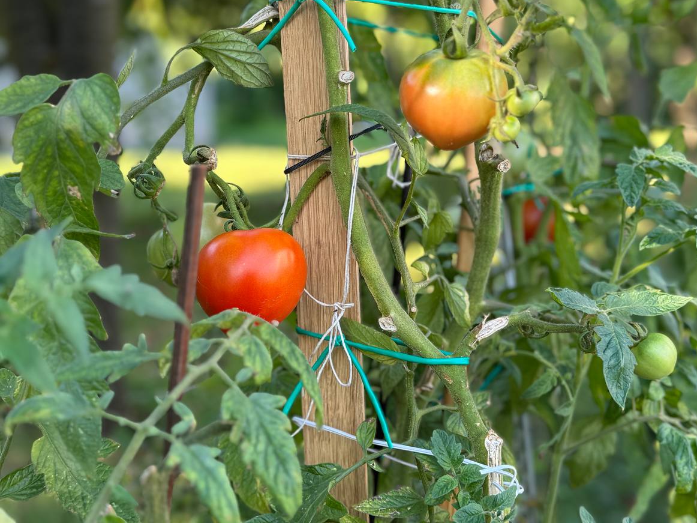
[INFO] the ripe red tomato at pixel column 252, row 273 physical width (millimetres): 68
[INFO] real length of the green unripe tomato at pixel column 164, row 256 (millimetres): 38
[INFO] the green leaf at pixel column 57, row 167 span (millimetres): 85
